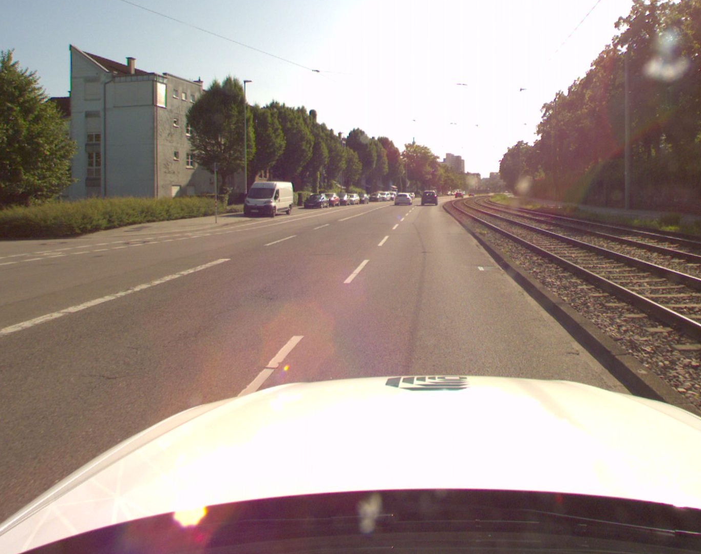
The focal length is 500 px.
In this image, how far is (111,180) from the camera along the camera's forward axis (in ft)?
138

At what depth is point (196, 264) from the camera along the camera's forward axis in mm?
11832

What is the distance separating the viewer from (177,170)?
143 feet

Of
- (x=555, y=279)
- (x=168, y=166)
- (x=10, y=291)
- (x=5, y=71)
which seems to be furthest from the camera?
(x=168, y=166)

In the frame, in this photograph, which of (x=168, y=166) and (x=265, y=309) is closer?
(x=265, y=309)

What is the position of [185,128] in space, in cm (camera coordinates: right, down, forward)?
(-1402, -1279, 4398)

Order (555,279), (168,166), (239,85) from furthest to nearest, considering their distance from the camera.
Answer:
(168,166) > (239,85) > (555,279)

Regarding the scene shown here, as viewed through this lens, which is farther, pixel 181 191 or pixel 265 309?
pixel 181 191

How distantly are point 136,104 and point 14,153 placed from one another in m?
16.7

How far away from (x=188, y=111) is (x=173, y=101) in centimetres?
222

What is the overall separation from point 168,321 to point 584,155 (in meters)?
60.2

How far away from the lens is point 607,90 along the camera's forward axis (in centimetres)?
3432

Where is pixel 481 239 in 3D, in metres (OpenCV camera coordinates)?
(4.06, -1.13, 14.84)

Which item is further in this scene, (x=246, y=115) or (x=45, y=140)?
(x=246, y=115)

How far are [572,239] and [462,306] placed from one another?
10.9 meters

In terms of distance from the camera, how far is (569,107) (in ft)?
186

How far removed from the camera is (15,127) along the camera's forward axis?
2553 centimetres

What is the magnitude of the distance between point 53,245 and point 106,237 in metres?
3.41

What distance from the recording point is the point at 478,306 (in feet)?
21.6

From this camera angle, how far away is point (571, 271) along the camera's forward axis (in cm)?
948

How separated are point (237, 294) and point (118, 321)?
1711 millimetres

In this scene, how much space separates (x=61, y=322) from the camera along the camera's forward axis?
6.87 meters

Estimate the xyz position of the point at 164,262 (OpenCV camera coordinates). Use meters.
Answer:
(-4.30, -0.44, 12.68)
